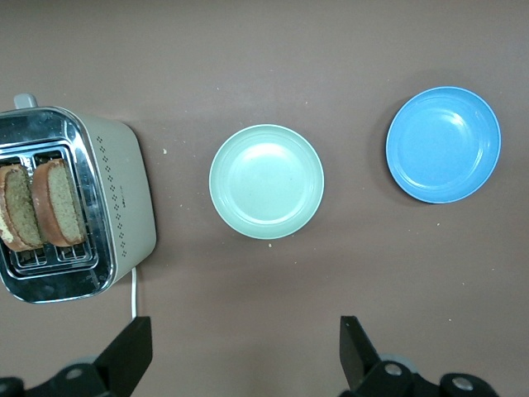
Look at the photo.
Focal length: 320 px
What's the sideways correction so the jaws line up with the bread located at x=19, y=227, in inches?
left: 11.0 inches
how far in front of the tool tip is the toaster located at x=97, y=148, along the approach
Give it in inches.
10.2 inches
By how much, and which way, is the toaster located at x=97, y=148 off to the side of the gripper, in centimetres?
left: 20.9 centimetres
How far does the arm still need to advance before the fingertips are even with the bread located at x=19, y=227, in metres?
0.207 metres
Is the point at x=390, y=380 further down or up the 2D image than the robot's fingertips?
down
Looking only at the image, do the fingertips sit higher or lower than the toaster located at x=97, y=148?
lower
